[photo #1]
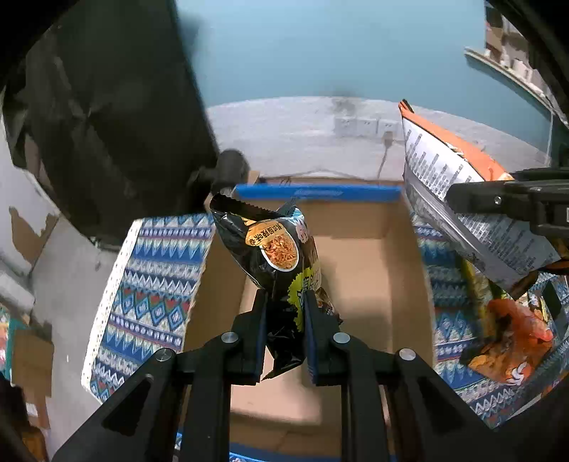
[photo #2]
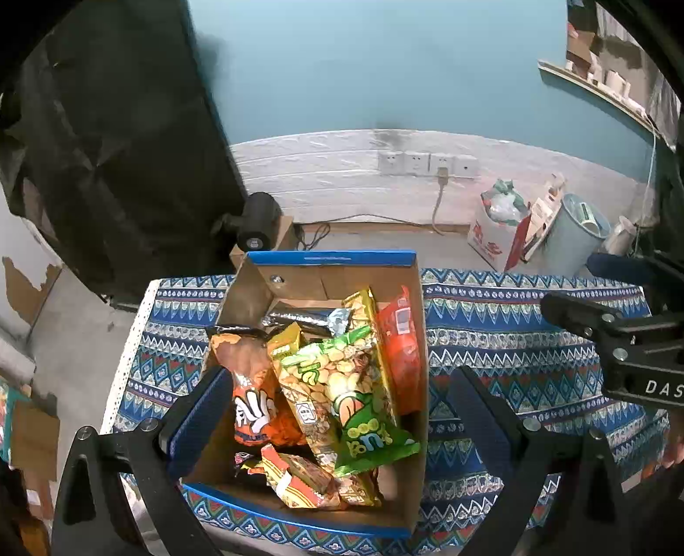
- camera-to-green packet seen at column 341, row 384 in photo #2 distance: 19 cm
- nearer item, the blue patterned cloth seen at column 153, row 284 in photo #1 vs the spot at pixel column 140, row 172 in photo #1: The blue patterned cloth seen at column 153, row 284 in photo #1
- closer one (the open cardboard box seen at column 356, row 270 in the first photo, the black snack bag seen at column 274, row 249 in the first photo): The black snack bag
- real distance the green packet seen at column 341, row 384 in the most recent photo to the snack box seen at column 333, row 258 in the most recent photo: 18 cm
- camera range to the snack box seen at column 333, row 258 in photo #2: 34 cm
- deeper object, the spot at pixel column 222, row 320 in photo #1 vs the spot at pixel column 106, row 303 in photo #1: The spot at pixel column 106, row 303 in photo #1
